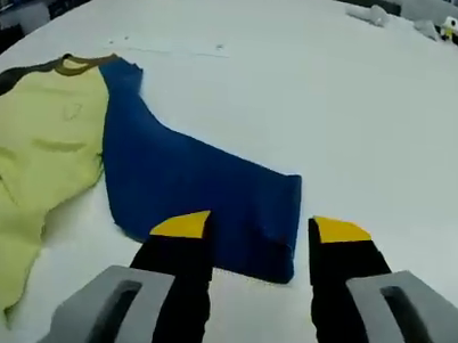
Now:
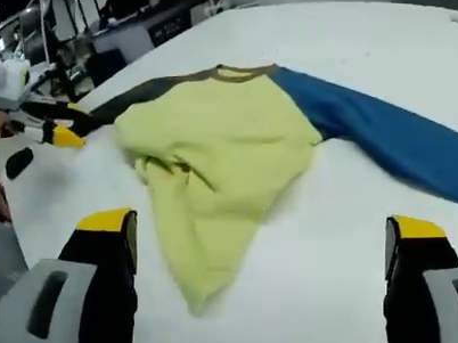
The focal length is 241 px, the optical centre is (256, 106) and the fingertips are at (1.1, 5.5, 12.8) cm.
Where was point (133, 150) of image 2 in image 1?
out of view
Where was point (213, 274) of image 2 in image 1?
[6, 292]
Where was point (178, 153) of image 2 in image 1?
out of view
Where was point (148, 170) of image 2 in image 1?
out of view
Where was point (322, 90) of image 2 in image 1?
[136, 87]
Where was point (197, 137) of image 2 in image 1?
[16, 140]
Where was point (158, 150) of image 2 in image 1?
out of view
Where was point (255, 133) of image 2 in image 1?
[63, 139]
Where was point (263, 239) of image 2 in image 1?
[41, 262]
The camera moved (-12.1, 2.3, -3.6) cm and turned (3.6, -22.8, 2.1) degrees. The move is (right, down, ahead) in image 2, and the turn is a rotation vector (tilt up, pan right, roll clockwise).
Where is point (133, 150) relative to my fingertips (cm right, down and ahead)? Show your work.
In image 1: out of view, so can't triangulate
Estimated depth ≈ 27.6 cm
Right of the camera ≈ -15.7 cm
Down from the camera ≈ 5.7 cm
Offset = (right, down, depth) - fingertips = (-15.7, 5.7, 27.6) - (1.1, 5.5, 12.8) = (-16.8, 0.2, 14.8) cm
Between the fingers? no
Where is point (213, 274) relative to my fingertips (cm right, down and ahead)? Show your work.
In image 1: (6, 292)
Lens distortion: too large to triangulate
Estimated depth ≈ 15.9 cm
Right of the camera ≈ -3.5 cm
Down from the camera ≈ 13.7 cm
Offset = (right, down, depth) - fingertips = (-3.5, 13.7, 15.9) - (1.1, 5.5, 12.8) = (-4.6, 8.2, 3.1) cm
Between the fingers? no
